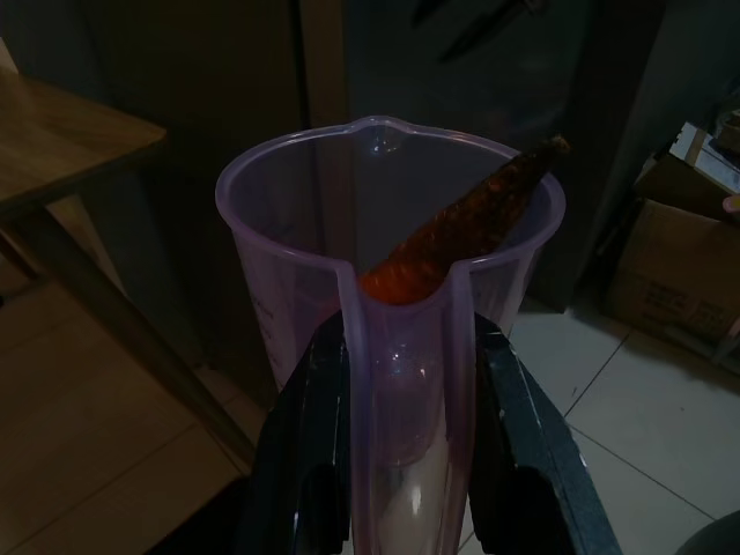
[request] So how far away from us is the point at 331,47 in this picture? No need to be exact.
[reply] 0.37 m
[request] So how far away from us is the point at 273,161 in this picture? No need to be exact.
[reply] 0.15 m
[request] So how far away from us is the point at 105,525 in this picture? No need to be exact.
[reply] 0.80 m
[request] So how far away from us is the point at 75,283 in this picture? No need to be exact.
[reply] 0.47 m
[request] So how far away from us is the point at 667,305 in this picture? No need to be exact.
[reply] 1.01 m
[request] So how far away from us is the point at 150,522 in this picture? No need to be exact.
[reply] 0.80 m
